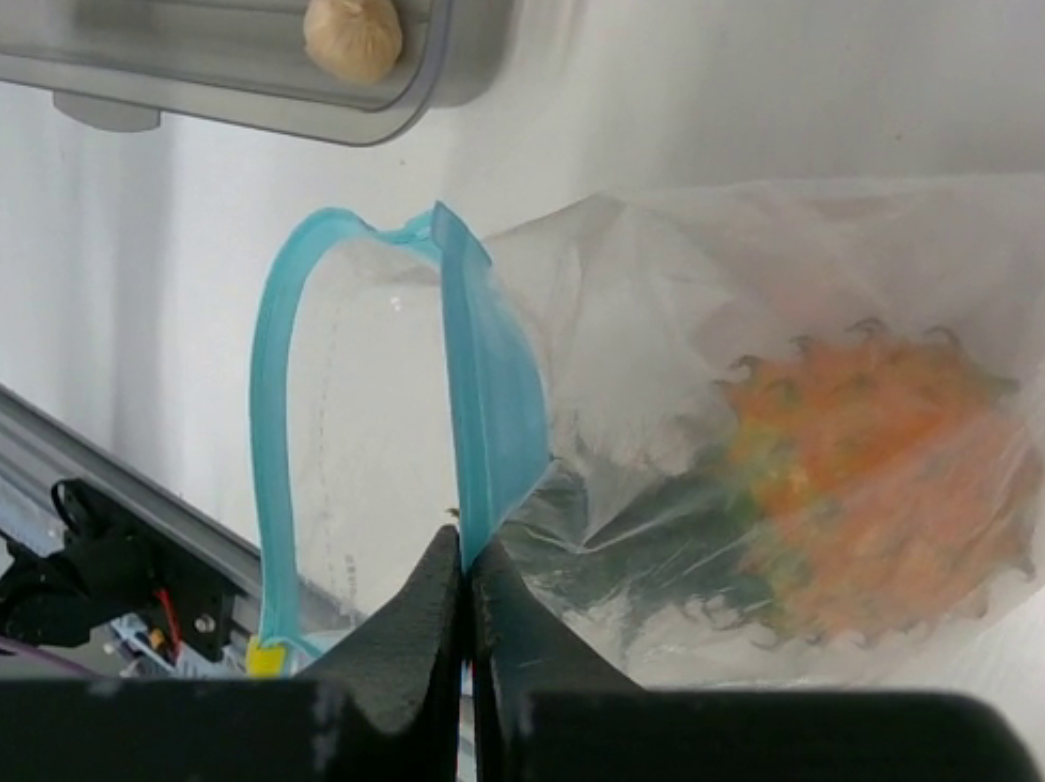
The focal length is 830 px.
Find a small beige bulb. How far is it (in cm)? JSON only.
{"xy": [353, 28], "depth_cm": 39.5}
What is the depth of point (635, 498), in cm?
33.2
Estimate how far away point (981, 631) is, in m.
0.322
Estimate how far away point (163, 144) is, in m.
0.541
